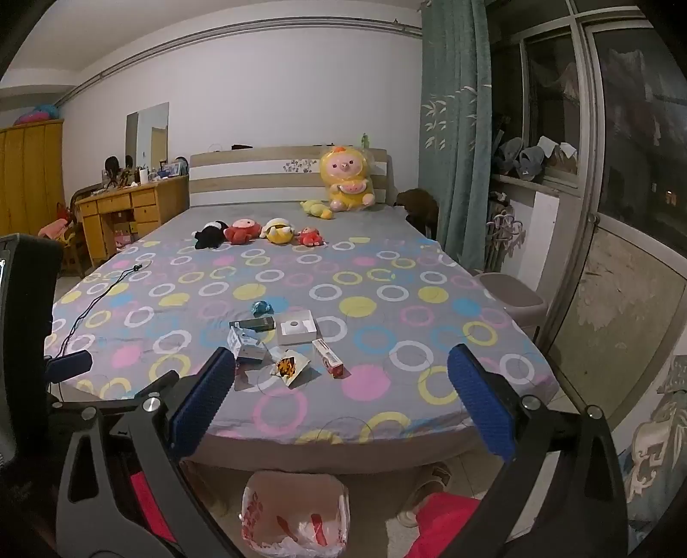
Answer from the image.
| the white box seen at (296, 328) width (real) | 4.0 in. |
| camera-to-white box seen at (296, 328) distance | 24.9 in. |
